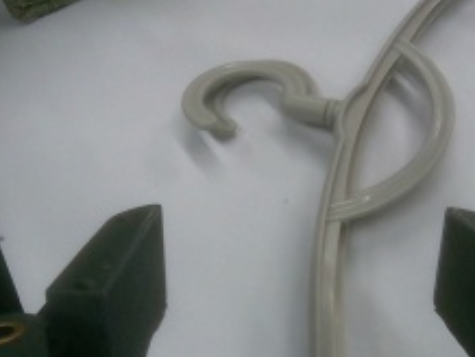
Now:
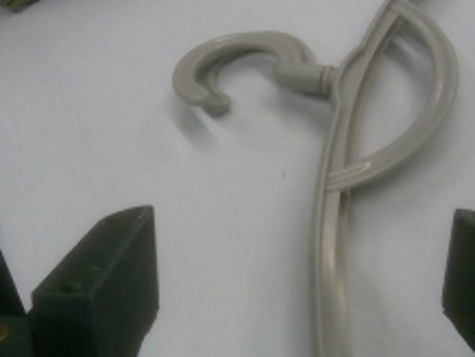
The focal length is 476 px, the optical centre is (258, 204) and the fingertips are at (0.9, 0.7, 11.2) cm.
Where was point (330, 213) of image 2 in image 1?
[330, 242]
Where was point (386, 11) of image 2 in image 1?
[389, 50]
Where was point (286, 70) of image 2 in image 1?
[292, 101]
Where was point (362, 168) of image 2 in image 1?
[362, 201]
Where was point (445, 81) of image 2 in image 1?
[442, 120]
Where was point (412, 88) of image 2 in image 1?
[411, 124]
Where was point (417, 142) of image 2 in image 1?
[414, 178]
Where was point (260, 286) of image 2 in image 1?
[260, 308]
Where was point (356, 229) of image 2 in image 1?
[354, 258]
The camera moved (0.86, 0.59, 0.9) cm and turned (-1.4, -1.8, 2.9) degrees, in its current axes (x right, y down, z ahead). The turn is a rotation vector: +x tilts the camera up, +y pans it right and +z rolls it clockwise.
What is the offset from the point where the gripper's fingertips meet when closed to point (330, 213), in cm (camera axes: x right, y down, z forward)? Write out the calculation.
Same point in image 1: (330, 242)
Lens distortion: small
Without the rotation = (330, 242) rotated by (1.4, 1.8, -2.9) degrees = (347, 226)
Shift in x = 347 − 330 = 17 px
Pixels from centre = 347 − 258 = 89 px
Depth = (focal length × move right − pixels from centre × move ahead) ÷ shift = (476 × 0.86 − 89 × 0.9) ÷ 17 = (409.36 − 80.1) ÷ 17 = 329.26 ÷ 17 = 19.4 cm
Right of the camera = (x − centre x) × depth ÷ focal length = (330 − 258) × 19.4 ÷ 476 = 2.9 cm
Down from the camera = (y − centre y) × depth ÷ focal length = (213 − 204) × 19.4 ÷ 476 = 0.4 cm
From the fingertips = (right, down, depth) − fingertips = (2.9, 0.4, 19.4) − (0.9, 0.7, 11.2) = (2.0, -0.3, 8.2) cm
Between the fingers? no
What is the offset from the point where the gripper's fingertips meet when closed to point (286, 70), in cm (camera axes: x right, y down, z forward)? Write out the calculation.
Same point in image 1: (292, 101)
Lens distortion: small
Without the rotation = (292, 101) rotated by (1.4, 1.8, -2.9) degrees = (302, 86)
Shift in x = 302 − 286 = 16 px
Pixels from centre = 302 − 258 = 44 px
Depth = (focal length × move right − pixels from centre × move ahead) ÷ shift = (476 × 0.86 − 44 × 0.9) ÷ 16 = (409.36 − 39.6) ÷ 16 = 369.76 ÷ 16 = 23.1 cm
Right of the camera = (x − centre x) × depth ÷ focal length = (286 − 258) × 23.1 ÷ 476 = 1.4 cm
Down from the camera = (y − centre y) × depth ÷ focal length = (70 − 204) × 23.1 ÷ 476 = -6.5 cm
From the fingertips = (right, down, depth) − fingertips = (1.4, -6.5, 23.1) − (0.9, 0.7, 11.2) = (0.5, -7.2, 11.9) cm
Between the fingers? no
